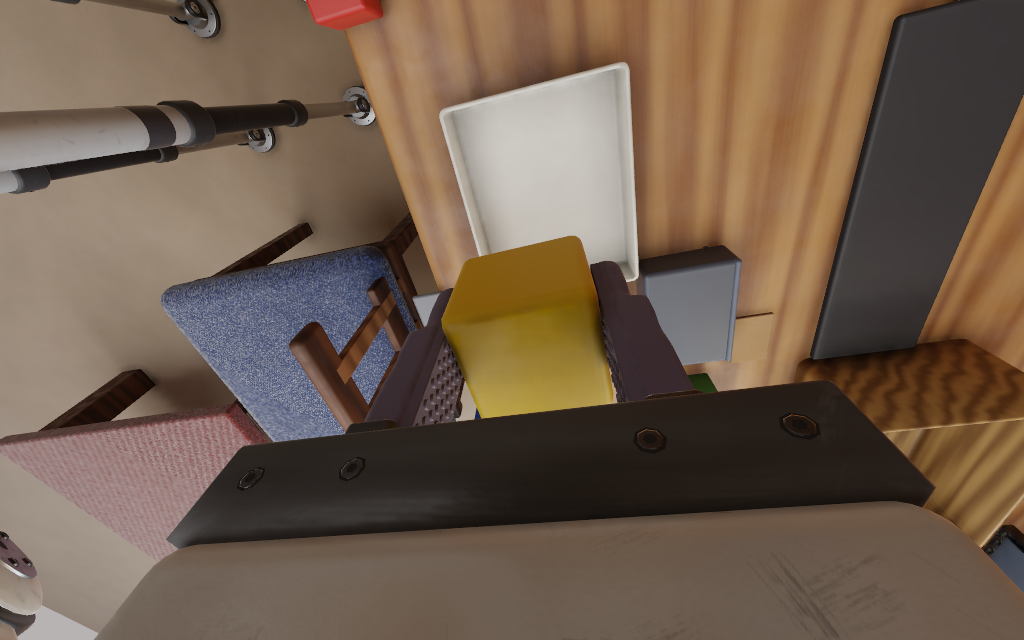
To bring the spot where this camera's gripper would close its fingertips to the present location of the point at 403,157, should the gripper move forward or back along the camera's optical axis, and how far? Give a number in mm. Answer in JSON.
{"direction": "forward", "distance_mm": 275}

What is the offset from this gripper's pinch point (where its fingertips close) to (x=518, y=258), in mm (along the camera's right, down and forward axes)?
(-5, -14, -12)

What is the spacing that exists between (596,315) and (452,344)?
4.6cm

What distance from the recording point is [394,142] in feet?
1.374

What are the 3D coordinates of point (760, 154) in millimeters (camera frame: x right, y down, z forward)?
(273, -182, 407)

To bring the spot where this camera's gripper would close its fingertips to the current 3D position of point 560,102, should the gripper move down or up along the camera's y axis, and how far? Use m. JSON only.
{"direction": "up", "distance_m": 0.217}

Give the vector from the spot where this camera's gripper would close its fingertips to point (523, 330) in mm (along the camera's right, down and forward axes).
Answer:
(-4, 13, -37)

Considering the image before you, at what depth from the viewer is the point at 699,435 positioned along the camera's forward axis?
56 millimetres

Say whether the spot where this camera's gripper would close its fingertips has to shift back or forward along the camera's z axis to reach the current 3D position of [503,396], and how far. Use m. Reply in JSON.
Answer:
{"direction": "back", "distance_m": 0.022}

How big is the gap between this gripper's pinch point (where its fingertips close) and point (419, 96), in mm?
348

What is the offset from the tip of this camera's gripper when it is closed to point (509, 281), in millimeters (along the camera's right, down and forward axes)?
(-8, -3, -27)

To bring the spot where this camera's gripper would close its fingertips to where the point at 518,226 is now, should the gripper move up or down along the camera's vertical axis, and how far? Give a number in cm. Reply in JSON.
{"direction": "up", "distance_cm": 10.6}

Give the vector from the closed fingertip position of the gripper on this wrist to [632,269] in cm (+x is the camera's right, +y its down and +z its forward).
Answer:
(13.9, -5.2, 29.9)

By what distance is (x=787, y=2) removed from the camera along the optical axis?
1.112 feet

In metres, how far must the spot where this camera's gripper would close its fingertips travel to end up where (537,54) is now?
0.335

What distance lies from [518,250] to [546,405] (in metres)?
0.061

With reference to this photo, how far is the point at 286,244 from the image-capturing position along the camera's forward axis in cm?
113.3

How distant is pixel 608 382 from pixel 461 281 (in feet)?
0.207

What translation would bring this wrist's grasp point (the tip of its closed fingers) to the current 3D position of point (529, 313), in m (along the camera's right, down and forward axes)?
(-0.002, 0.008, -0.041)

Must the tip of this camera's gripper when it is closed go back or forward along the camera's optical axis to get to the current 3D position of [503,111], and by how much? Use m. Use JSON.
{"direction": "forward", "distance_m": 0.241}
